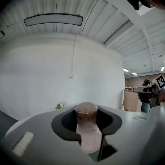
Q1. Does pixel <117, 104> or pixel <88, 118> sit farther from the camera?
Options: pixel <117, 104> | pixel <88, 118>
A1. pixel <117, 104>

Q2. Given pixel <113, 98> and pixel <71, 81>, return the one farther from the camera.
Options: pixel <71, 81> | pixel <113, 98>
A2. pixel <113, 98>

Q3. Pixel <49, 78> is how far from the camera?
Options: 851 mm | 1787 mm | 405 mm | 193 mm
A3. 851 mm

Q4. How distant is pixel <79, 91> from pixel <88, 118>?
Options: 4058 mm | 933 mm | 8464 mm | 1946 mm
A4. 933 mm

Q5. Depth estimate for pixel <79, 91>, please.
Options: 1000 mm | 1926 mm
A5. 1000 mm

